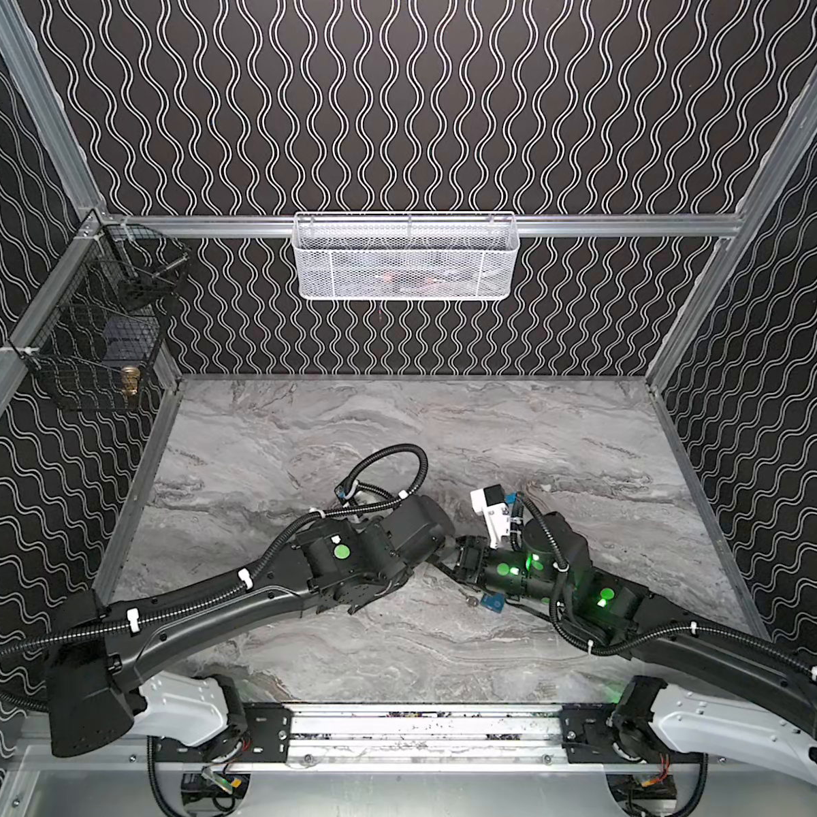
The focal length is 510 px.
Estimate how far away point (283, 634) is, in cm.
85.2
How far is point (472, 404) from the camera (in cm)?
117.7
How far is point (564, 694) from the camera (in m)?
0.80
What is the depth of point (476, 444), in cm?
110.3
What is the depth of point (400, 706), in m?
0.79
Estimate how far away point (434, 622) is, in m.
0.87
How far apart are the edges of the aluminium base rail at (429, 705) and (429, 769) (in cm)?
8.3
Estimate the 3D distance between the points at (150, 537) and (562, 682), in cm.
77.7
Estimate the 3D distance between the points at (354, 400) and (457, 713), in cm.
67.4
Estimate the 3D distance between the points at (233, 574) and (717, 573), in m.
0.88
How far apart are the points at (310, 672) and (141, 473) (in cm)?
59.2
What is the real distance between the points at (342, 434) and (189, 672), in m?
0.53
